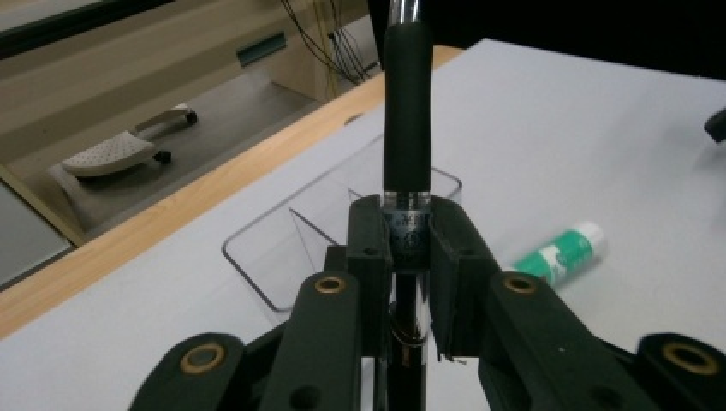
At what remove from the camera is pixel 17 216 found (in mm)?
1107

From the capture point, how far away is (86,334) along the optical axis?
0.287 metres

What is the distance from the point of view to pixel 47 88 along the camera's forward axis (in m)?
1.060

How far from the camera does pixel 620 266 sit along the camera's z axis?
0.849 feet

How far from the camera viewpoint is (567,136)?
37.2cm

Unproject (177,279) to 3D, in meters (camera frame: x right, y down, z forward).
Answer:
(-0.158, 0.063, 0.314)

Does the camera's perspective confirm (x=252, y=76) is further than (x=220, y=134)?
Yes

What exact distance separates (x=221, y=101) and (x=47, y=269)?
185.2 centimetres

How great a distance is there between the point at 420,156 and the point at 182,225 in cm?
37.6

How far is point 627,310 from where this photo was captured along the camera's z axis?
235mm

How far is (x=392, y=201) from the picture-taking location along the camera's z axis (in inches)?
3.61

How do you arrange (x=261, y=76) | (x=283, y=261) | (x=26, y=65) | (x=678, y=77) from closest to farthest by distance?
(x=283, y=261) < (x=678, y=77) < (x=26, y=65) < (x=261, y=76)

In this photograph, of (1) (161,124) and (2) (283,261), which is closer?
(2) (283,261)

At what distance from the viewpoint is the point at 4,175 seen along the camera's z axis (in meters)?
1.058

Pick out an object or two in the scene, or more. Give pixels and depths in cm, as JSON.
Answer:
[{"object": "tray", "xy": [283, 249], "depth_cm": 21.9}, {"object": "glue stick", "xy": [562, 250], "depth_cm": 24.6}, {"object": "pen", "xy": [408, 129], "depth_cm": 8.7}]

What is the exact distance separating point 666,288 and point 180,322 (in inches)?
13.47

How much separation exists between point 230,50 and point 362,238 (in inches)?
60.03

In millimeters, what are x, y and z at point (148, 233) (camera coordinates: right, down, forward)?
(-232, 30, 398)
